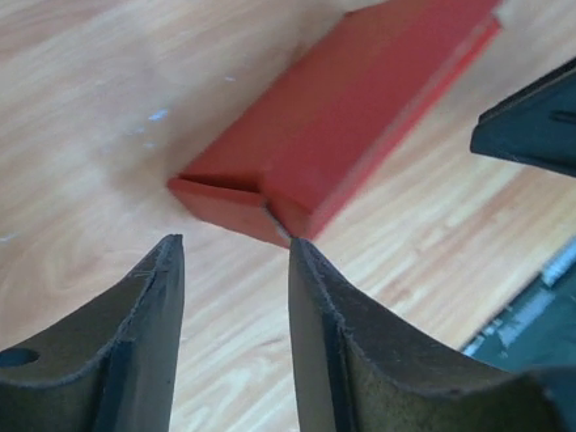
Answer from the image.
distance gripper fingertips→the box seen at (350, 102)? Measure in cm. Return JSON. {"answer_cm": 7.2}
